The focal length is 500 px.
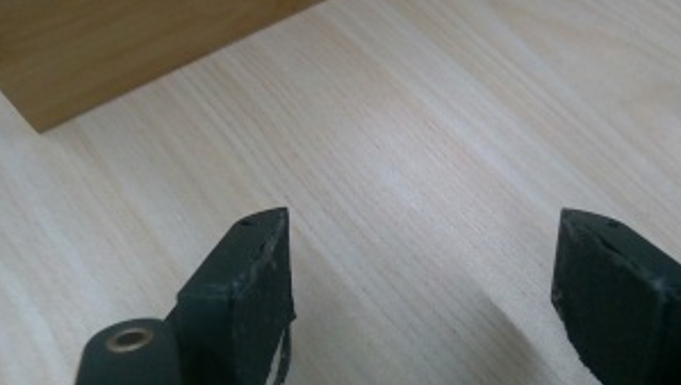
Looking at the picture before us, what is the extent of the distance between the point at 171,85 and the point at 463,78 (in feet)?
0.287

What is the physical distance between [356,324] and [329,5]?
0.359 ft

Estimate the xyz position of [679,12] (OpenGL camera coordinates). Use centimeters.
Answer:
(12.4, 6.6, -17.3)

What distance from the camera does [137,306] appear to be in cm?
11.5

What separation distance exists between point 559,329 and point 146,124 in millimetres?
120

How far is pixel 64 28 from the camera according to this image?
0.405 feet

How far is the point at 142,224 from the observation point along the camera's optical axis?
0.411 feet

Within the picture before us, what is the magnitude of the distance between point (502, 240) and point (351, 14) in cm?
9.2

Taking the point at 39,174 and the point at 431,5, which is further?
the point at 431,5

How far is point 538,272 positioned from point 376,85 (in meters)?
0.072

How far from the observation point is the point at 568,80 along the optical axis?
0.154 meters

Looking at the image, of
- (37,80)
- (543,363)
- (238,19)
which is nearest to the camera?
(543,363)

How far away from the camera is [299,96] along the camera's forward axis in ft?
0.485

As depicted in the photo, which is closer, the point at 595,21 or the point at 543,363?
the point at 543,363

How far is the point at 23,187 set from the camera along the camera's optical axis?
0.131m

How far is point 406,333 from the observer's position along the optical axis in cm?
11.1

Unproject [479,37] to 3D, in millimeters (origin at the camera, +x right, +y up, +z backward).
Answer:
(46, 52, -163)

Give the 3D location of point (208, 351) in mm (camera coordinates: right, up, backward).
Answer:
(-17, -21, -65)

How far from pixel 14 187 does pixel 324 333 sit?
87mm

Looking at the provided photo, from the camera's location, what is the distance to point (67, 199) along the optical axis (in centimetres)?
12.9

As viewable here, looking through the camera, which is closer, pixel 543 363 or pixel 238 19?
pixel 543 363

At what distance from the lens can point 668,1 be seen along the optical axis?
17.6 centimetres

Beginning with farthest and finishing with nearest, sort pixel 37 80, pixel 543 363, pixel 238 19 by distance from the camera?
1. pixel 238 19
2. pixel 37 80
3. pixel 543 363
